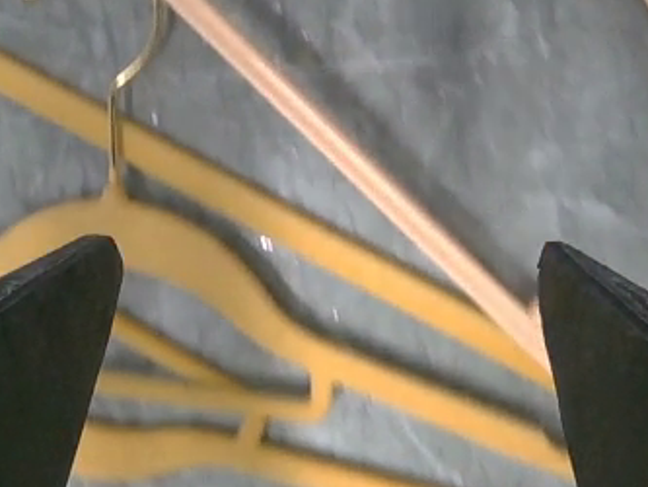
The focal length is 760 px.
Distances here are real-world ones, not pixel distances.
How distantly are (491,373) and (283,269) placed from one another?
0.249 feet

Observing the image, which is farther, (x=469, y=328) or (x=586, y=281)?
(x=469, y=328)

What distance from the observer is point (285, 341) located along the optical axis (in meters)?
0.260

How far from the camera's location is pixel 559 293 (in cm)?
14.2

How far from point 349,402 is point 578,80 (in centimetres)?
12.9

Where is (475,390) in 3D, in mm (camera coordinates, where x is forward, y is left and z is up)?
(252, -50, -47)

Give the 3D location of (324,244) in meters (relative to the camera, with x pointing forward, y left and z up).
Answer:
(0.250, 0.000, 0.000)

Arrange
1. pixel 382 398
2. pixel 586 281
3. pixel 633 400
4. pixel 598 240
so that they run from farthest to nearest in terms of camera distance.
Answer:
pixel 382 398 → pixel 598 240 → pixel 586 281 → pixel 633 400

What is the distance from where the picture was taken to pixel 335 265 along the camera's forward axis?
0.251 metres

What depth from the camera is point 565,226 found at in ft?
0.757

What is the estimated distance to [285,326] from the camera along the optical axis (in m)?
0.259

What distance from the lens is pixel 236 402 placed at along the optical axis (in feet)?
0.893

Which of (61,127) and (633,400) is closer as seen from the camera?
(633,400)

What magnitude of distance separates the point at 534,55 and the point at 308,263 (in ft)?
0.322

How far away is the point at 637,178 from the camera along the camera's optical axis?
22.2cm

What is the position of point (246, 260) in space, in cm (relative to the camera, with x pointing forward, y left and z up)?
(26.1, 2.6, -0.5)

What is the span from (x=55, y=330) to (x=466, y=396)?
15.8 cm

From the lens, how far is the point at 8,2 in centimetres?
25.9

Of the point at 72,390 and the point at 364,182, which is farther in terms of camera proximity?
the point at 364,182

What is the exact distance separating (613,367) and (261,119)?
15.7 centimetres

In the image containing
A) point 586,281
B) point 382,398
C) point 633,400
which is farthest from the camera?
point 382,398

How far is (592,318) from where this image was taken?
125 mm

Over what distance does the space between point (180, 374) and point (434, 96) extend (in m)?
0.132
